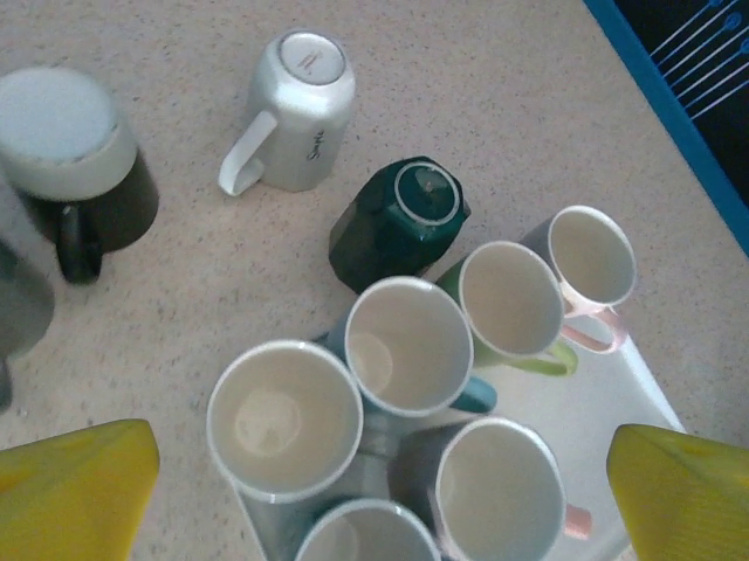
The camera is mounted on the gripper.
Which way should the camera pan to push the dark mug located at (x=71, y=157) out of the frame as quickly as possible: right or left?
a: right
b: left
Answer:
a
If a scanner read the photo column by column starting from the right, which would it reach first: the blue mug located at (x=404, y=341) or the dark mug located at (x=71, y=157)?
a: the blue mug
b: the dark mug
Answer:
a
